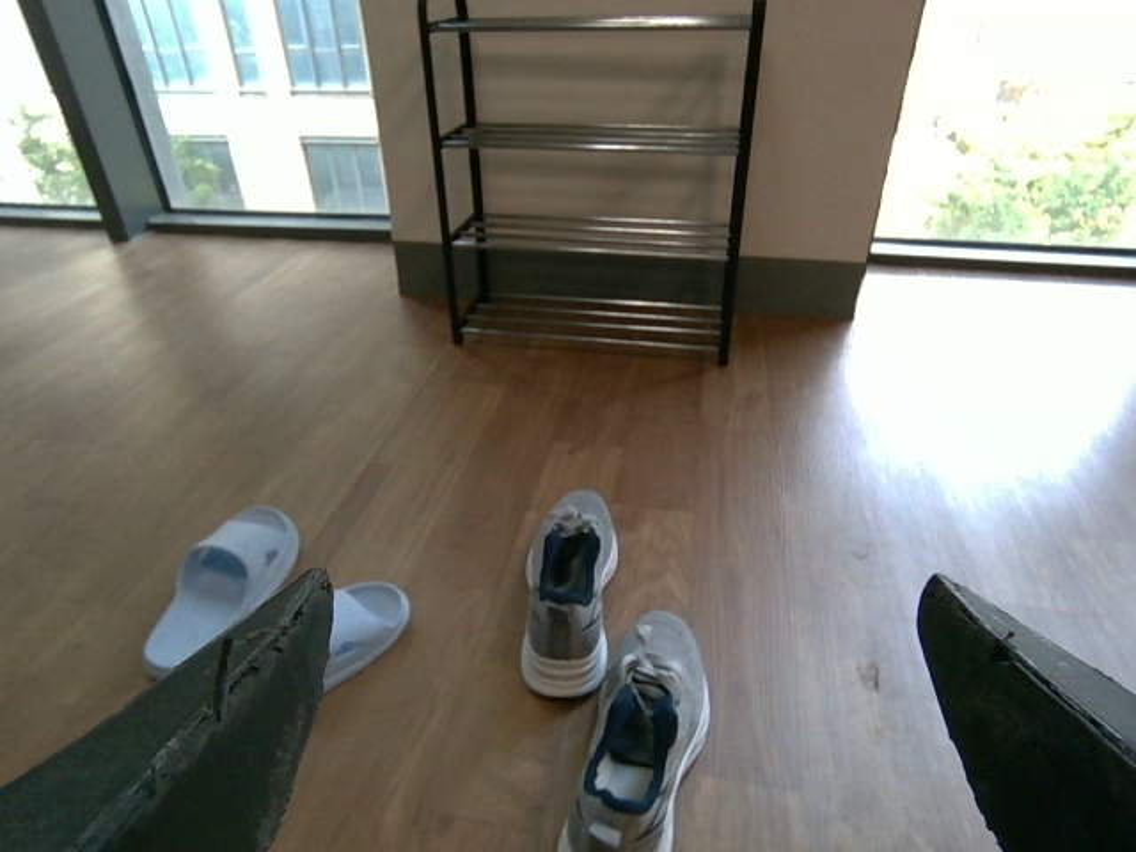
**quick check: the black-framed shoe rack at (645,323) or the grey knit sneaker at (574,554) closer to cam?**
The grey knit sneaker.

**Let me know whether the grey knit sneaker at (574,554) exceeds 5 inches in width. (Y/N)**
N.

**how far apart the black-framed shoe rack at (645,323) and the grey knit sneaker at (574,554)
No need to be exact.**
34 inches.

